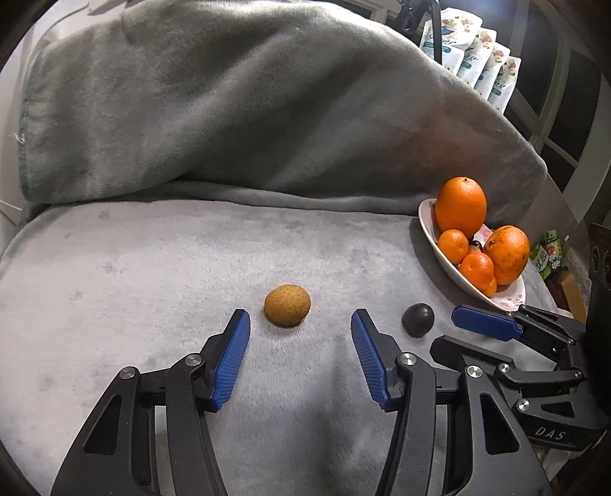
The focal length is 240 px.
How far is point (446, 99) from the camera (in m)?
0.17
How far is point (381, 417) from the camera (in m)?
0.11
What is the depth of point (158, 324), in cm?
12.0
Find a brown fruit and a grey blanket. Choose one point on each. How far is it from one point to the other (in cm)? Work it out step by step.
Brown fruit: at (287, 310), depth ≈ 13.3 cm
Grey blanket: at (152, 274), depth ≈ 14.1 cm
Gap in the image plane ≈ 9.8 cm
Depth gap = 14.1 − 13.3 = 0.8 cm
Total distance = √(gap in the image plane² + depth gap²) = √(9.8² + 0.8²) = 9.8 cm
